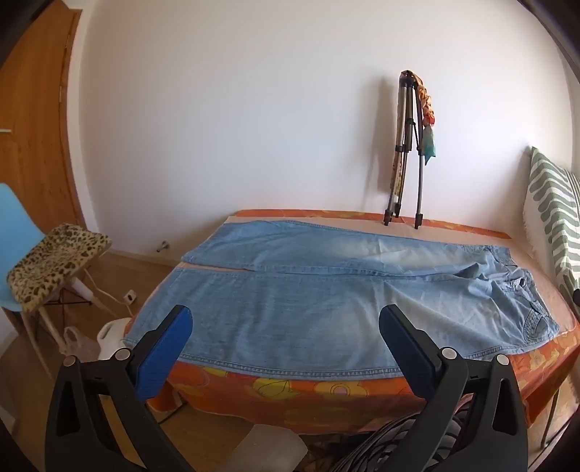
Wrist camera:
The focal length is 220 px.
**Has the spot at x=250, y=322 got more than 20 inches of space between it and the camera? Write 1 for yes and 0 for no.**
0

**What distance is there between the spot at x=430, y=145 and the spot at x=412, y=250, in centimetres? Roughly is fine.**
30 centimetres

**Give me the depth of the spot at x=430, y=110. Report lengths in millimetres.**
448 millimetres

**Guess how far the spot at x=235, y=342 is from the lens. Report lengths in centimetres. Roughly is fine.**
30 centimetres

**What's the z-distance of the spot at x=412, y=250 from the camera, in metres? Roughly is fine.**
0.50 metres

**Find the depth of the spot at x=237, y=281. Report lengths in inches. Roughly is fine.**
17 inches

